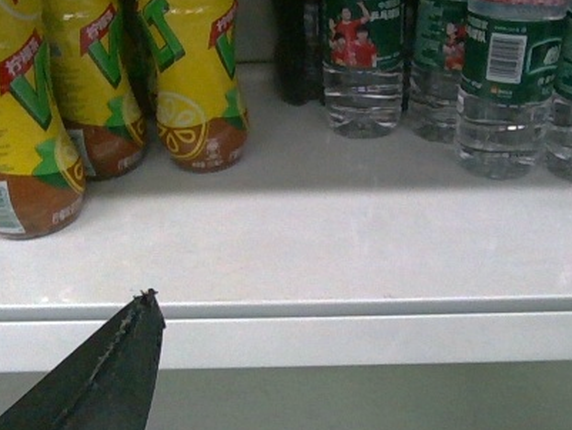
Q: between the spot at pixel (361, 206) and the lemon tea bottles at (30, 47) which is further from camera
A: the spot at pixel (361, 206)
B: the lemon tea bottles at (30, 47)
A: A
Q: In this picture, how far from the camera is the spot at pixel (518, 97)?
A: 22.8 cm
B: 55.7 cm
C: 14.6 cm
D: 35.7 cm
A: D
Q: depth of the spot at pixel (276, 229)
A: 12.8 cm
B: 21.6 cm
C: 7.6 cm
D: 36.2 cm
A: D
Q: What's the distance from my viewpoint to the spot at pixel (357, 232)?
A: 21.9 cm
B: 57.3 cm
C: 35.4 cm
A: C
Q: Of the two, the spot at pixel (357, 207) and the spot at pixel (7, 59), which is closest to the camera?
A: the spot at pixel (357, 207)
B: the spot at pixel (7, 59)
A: B
